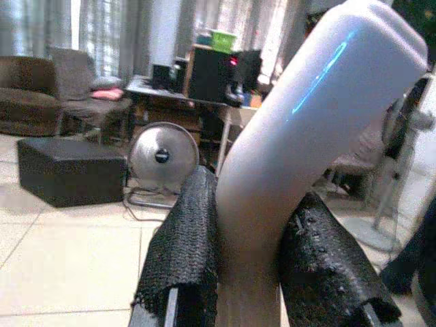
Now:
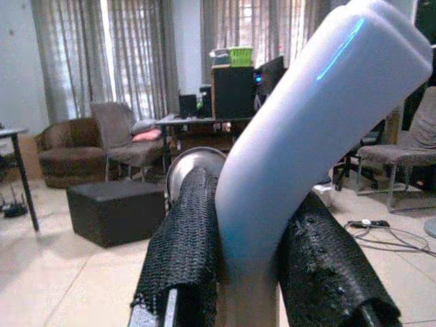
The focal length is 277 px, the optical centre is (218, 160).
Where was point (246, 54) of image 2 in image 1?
[228, 40]
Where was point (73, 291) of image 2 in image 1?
[22, 249]
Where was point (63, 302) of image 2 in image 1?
[10, 258]
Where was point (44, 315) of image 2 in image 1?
out of view
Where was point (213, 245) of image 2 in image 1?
on the gripper
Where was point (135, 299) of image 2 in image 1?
on the gripper
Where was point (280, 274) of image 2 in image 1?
on the gripper
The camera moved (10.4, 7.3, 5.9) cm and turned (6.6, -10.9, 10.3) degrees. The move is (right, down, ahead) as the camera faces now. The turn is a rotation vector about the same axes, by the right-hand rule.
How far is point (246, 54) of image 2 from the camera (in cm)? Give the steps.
Same point in image 1: (228, 40)
Lens distortion: small
Corrected for the turn = (228, 40) rotated by (-6.6, 10.9, -10.3) degrees = (261, 70)
Shift in y = 70 − 54 = 16 px
Pixels from centre = 70 − 160 = -90 px
Depth = (focal length × move down − pixels from centre × move ahead) / shift = (277 × 7.3 − (-90) × 5.9) / 16 = (2022.1 − (-531)) / 16 = 2553.1 / 16 = 159.6 cm
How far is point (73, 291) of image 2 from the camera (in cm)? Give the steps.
Same point in image 1: (22, 249)
Lens distortion: small
Corrected for the turn = (22, 249) rotated by (-6.6, 10.9, -10.3) degrees = (105, 302)
Shift in x = 105 − 73 = 32 px
Pixels from centre = 105 − 218 = -113 px
Depth = (focal length × move right − pixels from centre × move ahead) / shift = (277 × 10.4 − (-113) × 5.9) / 32 = (2880.8 − (-666.7)) / 32 = 3547.5 / 32 = 110.9 cm
